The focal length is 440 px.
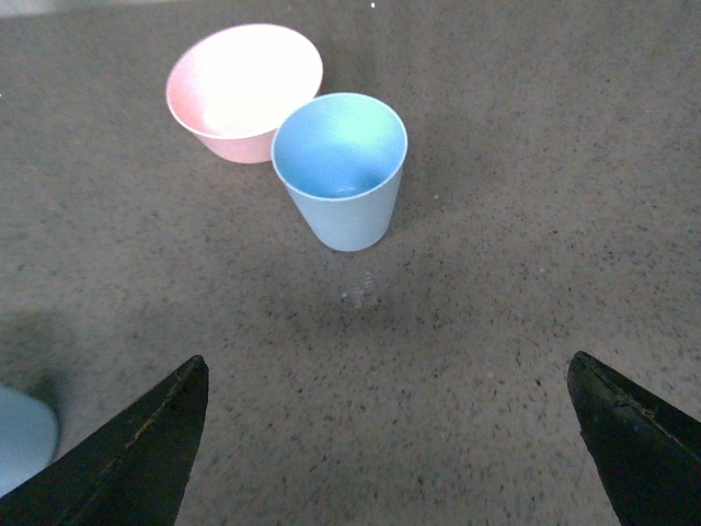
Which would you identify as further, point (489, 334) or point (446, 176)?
point (446, 176)

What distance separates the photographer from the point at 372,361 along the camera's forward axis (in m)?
0.272

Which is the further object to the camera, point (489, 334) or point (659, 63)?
point (659, 63)

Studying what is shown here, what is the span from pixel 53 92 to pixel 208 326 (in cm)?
30.0

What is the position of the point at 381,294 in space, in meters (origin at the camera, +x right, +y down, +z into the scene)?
(0.021, 0.017, 0.291)

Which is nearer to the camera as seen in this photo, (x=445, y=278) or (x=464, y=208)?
(x=445, y=278)

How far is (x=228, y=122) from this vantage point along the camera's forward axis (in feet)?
1.202

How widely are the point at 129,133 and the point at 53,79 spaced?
0.121 metres

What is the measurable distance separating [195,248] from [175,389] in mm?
251

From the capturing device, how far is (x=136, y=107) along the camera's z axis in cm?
38.9

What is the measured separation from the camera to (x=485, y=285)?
0.944 feet

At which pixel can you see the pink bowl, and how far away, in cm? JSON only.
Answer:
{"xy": [243, 92], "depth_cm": 37.7}

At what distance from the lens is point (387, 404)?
0.260m

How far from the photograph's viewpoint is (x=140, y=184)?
349 millimetres

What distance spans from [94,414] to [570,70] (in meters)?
0.443

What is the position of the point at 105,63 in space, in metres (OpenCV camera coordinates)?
(-0.238, -0.199, 0.419)

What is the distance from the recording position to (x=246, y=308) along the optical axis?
0.294m

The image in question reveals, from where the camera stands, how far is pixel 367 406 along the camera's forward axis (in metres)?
0.260
